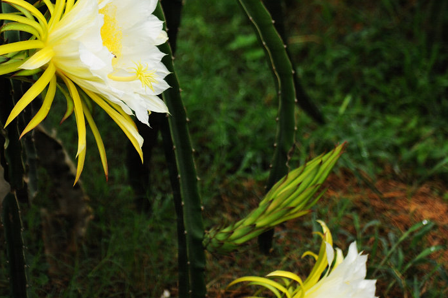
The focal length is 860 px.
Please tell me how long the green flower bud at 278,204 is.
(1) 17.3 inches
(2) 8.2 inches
2
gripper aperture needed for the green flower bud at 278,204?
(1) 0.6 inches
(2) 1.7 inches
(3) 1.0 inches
2
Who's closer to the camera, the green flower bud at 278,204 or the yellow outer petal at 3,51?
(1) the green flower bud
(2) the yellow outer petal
2
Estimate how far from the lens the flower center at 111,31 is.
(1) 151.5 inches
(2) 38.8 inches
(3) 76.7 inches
2
